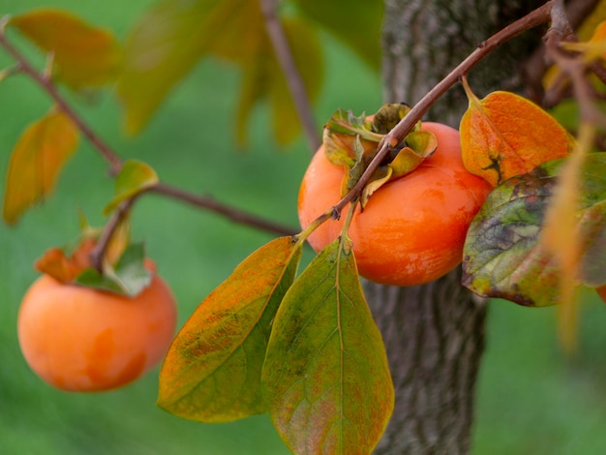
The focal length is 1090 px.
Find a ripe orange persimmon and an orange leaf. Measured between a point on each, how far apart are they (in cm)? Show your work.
Ripe orange persimmon: pixel (401, 215), depth ≈ 42.1 cm
Orange leaf: pixel (508, 136), depth ≈ 42.1 cm
Difference in the image plane ≈ 5.1 cm
Depth difference = 42.1 − 42.1 = 0.0 cm
Straight-line distance = √(difference in the image plane² + depth difference²) = √(5.1² + 0.0²) = 5.1 cm
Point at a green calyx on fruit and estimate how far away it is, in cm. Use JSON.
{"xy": [365, 142], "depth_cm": 43.8}
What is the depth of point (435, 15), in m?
0.56
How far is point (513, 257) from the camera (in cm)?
40.0
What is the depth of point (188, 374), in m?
0.46
